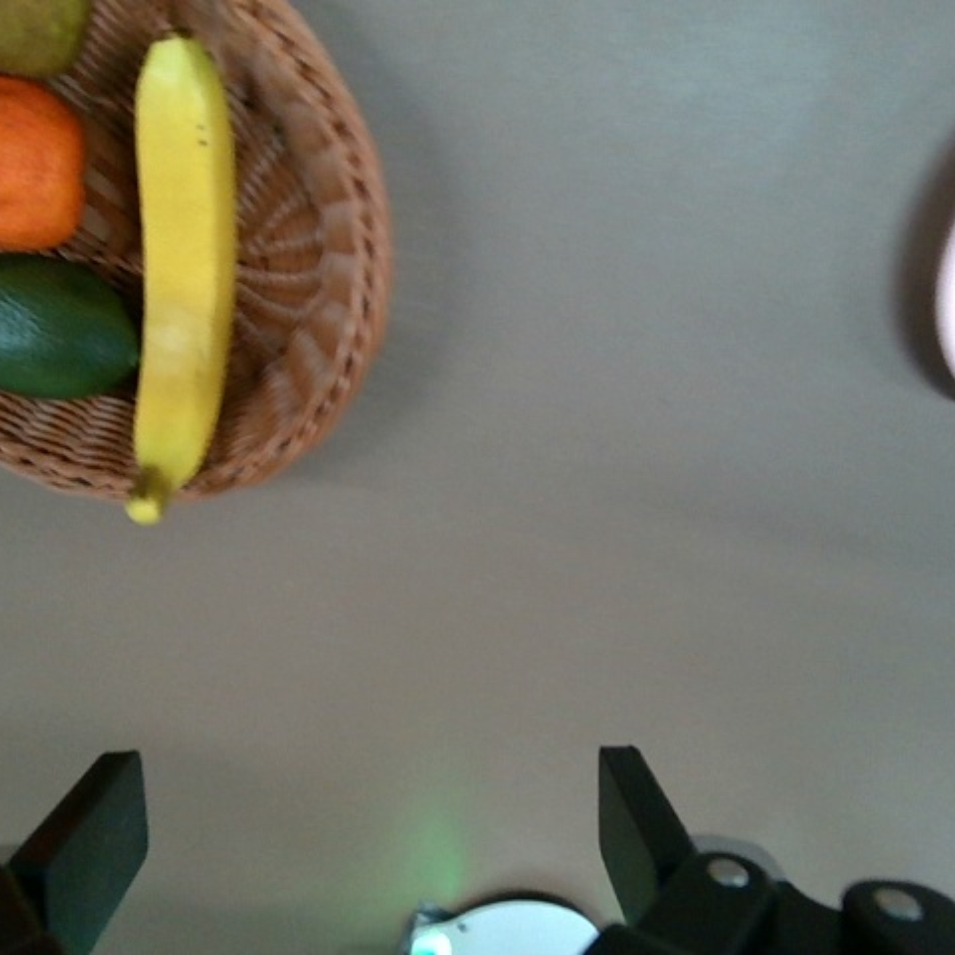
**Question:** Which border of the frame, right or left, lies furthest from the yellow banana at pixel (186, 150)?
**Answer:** right

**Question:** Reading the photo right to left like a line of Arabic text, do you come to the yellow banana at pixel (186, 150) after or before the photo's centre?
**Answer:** after

